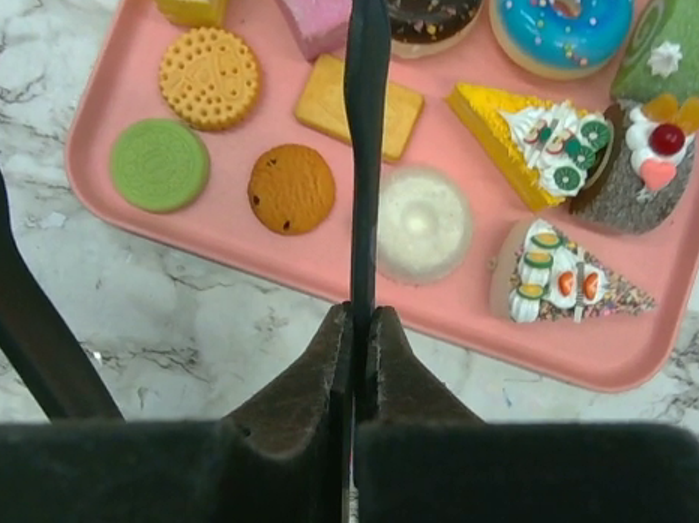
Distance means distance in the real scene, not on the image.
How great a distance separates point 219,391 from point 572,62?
23.0 cm

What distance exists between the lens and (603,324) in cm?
28.9

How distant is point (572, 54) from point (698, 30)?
54 millimetres

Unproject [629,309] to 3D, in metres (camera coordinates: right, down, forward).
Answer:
(0.128, 0.022, 0.261)

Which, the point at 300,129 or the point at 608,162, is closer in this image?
the point at 608,162

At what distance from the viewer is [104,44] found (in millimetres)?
278

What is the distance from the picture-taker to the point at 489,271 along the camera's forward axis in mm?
289

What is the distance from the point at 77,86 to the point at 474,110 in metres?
0.19

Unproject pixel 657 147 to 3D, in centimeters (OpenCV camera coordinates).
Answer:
(12.9, -4.8, 23.5)

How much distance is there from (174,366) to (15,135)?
136 millimetres

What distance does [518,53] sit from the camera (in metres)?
0.27

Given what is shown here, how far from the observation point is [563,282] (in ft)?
0.83

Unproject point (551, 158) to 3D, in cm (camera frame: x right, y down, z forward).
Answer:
(8.9, -4.6, 25.3)

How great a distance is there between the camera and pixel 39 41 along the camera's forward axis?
292mm

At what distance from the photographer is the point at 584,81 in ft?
0.94

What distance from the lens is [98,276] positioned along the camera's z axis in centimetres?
29.3

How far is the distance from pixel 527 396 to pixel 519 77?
0.16 m

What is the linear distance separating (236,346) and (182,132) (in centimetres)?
10.6

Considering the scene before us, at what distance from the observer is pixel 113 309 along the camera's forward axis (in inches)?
11.52

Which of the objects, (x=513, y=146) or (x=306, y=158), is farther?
(x=306, y=158)
